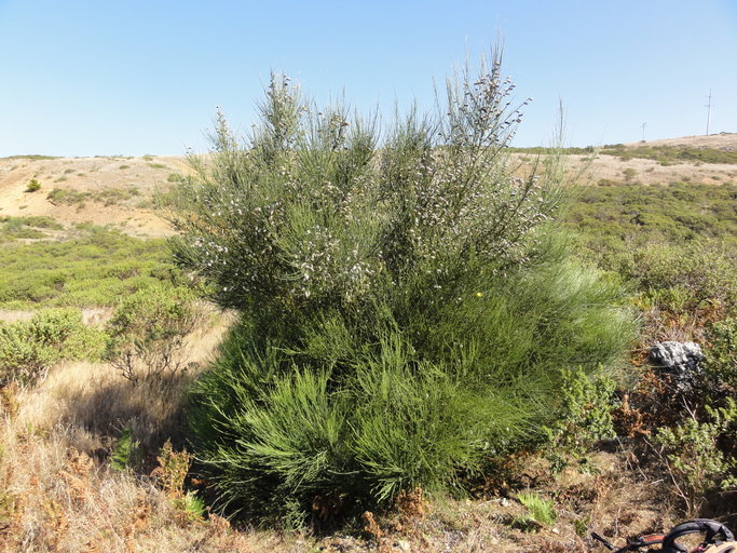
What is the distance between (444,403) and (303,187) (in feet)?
7.44

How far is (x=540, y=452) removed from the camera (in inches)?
136

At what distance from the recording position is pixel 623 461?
141 inches

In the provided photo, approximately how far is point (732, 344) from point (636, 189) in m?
35.1

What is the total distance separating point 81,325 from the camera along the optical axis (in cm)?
741

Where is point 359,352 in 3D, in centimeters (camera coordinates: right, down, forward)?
(-7, 60, 354)

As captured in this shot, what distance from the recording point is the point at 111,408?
206 inches

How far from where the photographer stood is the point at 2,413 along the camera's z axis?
181 inches

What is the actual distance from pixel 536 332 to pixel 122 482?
141 inches

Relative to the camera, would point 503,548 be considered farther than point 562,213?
No

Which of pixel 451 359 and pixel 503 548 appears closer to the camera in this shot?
pixel 503 548

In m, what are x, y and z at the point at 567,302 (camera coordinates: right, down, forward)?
(1.83, 0.24, 4.11)

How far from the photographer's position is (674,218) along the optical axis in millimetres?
24141

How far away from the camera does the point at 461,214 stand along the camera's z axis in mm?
3691

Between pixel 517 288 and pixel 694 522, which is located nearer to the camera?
pixel 694 522

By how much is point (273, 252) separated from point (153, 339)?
384 centimetres

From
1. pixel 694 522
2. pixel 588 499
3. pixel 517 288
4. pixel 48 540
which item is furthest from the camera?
pixel 517 288

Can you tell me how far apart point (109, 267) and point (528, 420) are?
19.3 meters

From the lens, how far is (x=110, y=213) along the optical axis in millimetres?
37188

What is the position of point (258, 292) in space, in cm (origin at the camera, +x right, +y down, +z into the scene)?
(-104, 15, 424)

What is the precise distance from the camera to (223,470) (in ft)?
11.1

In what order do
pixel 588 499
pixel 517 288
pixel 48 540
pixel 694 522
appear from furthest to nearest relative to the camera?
pixel 517 288, pixel 588 499, pixel 48 540, pixel 694 522

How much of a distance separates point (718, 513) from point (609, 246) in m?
15.0
